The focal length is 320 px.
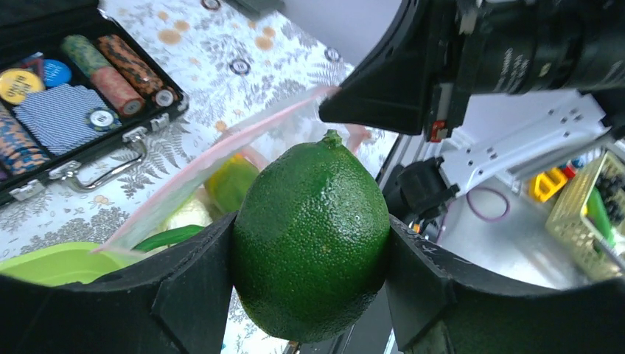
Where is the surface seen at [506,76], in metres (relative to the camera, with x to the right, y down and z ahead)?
(0.116, -0.062, 0.189)

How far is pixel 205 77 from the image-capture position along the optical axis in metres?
0.574

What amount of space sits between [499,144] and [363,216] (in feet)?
1.312

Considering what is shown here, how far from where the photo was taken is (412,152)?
0.670 meters

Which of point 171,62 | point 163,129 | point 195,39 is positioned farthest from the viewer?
point 195,39

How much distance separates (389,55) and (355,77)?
32 millimetres

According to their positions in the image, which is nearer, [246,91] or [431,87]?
[431,87]

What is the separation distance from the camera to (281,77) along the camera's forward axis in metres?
0.638

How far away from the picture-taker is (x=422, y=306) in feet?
0.282

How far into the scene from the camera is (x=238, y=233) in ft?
0.388

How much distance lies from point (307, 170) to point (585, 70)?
183mm

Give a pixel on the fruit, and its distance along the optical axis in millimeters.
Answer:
(309, 214), 106 millimeters

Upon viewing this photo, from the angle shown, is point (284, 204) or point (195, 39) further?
point (195, 39)

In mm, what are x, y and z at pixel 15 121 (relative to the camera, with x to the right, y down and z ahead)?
(-381, -75, 400)

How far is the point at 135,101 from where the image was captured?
1.528 ft

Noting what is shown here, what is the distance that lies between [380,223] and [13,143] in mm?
469

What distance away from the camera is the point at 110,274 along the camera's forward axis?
7.7 centimetres

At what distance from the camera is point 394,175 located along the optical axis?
619mm
